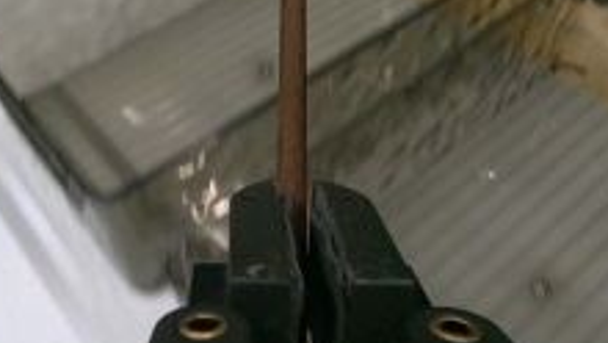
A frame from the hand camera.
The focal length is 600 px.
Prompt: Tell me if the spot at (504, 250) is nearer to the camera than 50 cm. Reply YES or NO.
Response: YES

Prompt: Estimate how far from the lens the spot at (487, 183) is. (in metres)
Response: 0.295 m

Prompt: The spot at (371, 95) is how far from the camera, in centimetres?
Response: 26.9 cm

